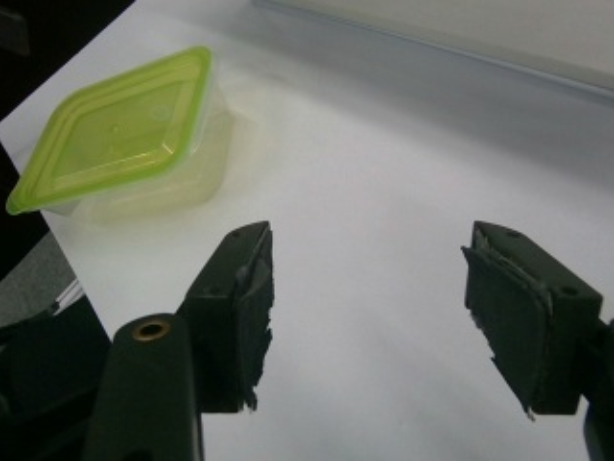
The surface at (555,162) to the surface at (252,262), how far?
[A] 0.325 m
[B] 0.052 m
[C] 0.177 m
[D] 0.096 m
C
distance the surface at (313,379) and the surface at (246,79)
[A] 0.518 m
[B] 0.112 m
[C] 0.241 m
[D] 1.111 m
C
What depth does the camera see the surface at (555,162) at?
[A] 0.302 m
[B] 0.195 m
B
